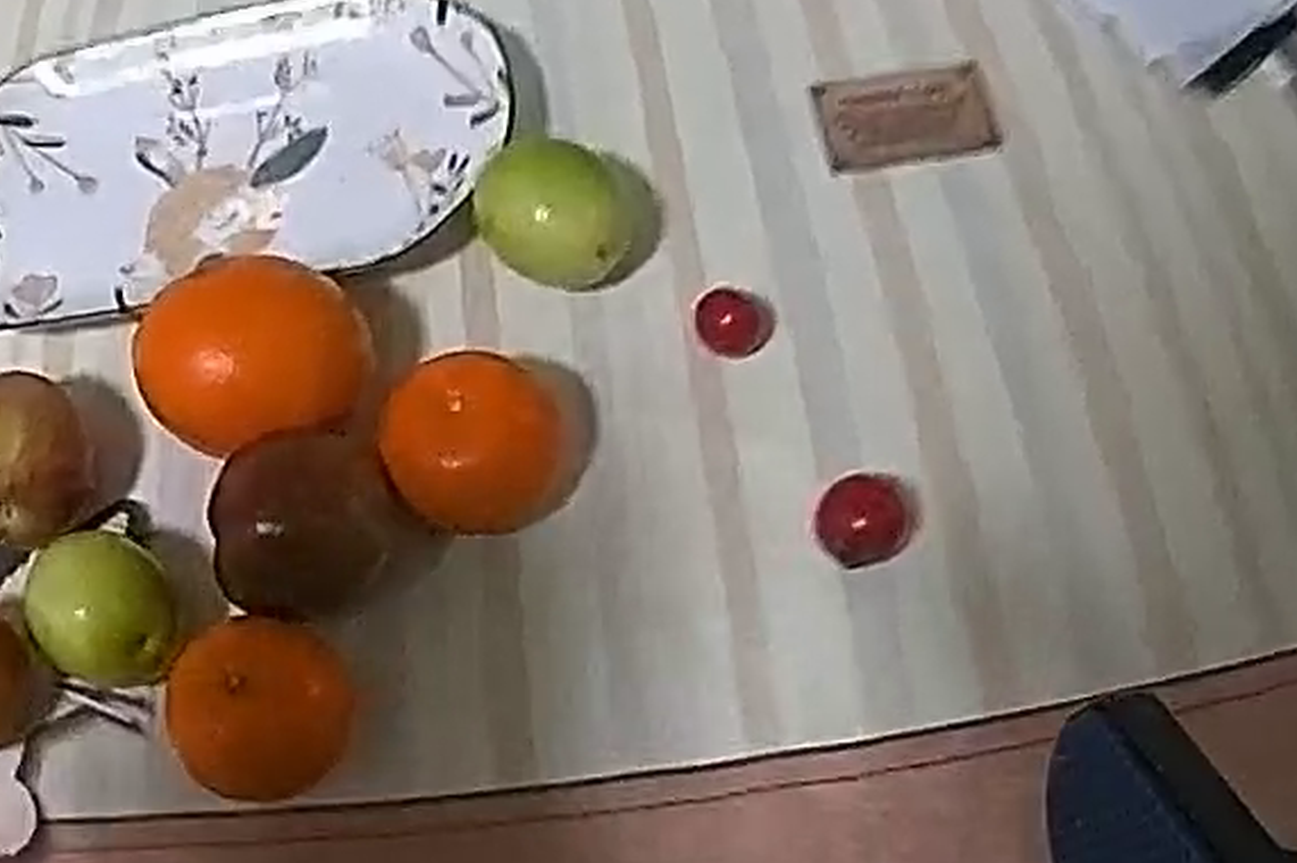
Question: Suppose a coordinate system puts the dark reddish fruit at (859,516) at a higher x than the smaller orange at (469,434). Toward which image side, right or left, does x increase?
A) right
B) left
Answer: A) right

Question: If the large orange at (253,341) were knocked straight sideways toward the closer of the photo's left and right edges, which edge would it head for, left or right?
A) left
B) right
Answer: A) left

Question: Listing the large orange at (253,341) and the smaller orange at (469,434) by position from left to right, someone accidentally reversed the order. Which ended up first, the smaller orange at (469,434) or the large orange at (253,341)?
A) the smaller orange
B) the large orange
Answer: A) the smaller orange

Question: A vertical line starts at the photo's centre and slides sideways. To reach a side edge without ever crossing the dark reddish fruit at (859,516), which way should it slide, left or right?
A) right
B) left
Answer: B) left

